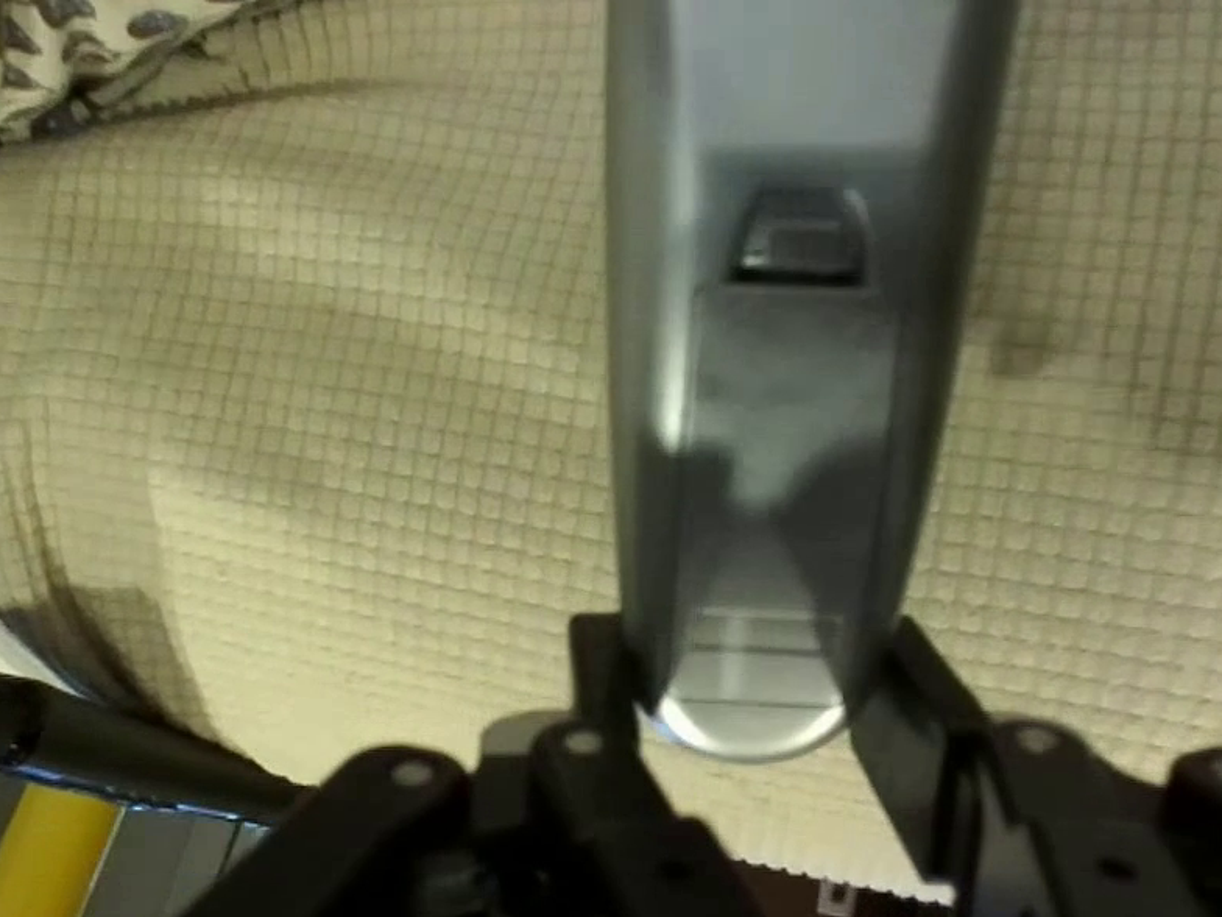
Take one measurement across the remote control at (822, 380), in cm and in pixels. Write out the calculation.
Physical size ≈ 3.7 cm
Opposite edges: (611, 380), (951, 380)
Size in the image = 951 - 611 = 340 px
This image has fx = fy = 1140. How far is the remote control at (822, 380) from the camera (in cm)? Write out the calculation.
Depth = focal length * physical size / size in the image = 1140 * 3.7 / 340 = 12.4 cm
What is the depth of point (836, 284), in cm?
11.8
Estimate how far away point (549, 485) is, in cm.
28.8
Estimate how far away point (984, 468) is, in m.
0.259
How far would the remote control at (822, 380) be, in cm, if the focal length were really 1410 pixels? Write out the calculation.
Depth = focal length * physical size / size in the image = 1410 * 3.7 / 340 = 15.3 cm
